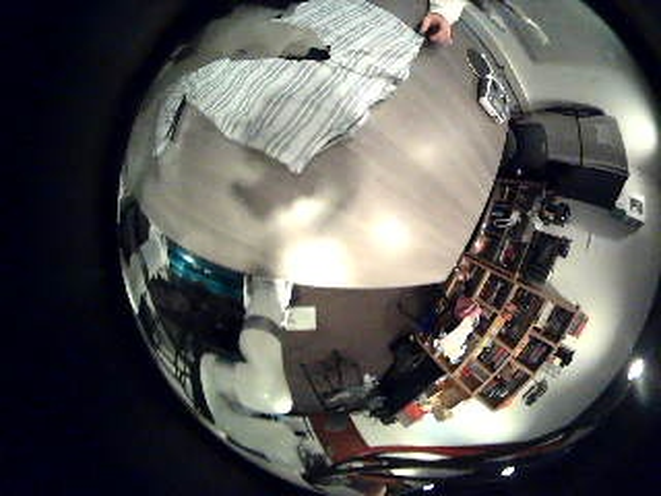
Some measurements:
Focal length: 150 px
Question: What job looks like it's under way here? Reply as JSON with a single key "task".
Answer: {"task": "handling or folding a striped cloth on a table"}

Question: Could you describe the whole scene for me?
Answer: A round, fisheye view shows a room with a wide, pale table and a striped cloth lying on it, with a hand near the cloth's edge. A wooden shelf unit with many filled compartments stands against a light wall, near a large dark object. A white, rounded machine-like arm shows at the lower left, and the corners of the picture are black.

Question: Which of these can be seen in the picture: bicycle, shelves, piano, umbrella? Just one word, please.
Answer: Shelves

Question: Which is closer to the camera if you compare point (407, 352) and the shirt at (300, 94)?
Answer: Looking at point (407, 352) and the shirt at (300, 94), the camera sits closer to the shirt at (300, 94).

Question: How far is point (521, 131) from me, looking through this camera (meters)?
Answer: The camera sees point (521, 131) at a depth of 1.07 metres.

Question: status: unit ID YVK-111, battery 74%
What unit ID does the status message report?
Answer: The unit ID reported is YVK-111.

